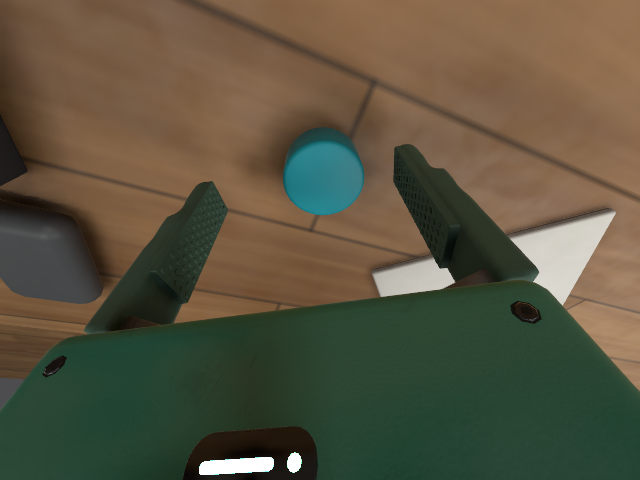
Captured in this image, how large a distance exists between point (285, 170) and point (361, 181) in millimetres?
48

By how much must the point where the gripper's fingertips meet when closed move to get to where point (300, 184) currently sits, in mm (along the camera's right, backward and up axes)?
(-3, -8, 0)

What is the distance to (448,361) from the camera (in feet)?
0.125

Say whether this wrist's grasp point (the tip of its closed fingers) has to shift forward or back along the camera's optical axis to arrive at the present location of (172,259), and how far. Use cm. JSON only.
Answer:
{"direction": "back", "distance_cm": 4.4}

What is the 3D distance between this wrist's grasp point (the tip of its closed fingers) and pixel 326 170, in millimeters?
15

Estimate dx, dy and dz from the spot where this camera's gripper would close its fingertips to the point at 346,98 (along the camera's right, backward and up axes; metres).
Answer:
(0.025, -0.001, 0.050)

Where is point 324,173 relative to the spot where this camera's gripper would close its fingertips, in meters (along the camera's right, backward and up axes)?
(0.012, -0.003, 0.006)

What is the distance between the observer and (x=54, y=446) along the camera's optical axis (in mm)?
39

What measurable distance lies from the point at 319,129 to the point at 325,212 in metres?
0.053

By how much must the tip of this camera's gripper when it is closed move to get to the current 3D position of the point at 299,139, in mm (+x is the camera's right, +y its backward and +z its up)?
(-3, -6, 28)

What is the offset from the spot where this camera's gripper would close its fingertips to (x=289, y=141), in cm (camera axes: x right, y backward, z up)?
(-1.1, -1.7, 3.1)

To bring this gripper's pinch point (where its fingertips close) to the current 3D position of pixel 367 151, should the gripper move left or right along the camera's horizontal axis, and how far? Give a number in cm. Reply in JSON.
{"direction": "right", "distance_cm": 4.2}

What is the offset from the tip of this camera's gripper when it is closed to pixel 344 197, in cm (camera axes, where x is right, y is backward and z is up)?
(2.6, -1.5, -0.7)

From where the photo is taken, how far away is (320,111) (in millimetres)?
147

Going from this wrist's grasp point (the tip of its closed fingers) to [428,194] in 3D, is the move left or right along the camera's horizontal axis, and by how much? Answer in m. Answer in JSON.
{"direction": "right", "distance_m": 0.052}

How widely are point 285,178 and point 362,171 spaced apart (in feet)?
0.156

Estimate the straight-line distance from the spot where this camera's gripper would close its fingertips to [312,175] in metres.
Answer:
0.008

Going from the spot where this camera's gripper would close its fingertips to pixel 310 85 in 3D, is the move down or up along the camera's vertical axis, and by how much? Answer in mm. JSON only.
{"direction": "up", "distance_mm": 55}

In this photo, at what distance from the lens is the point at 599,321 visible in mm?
344

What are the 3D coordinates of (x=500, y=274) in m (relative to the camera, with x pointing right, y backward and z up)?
(0.047, -0.061, -0.009)
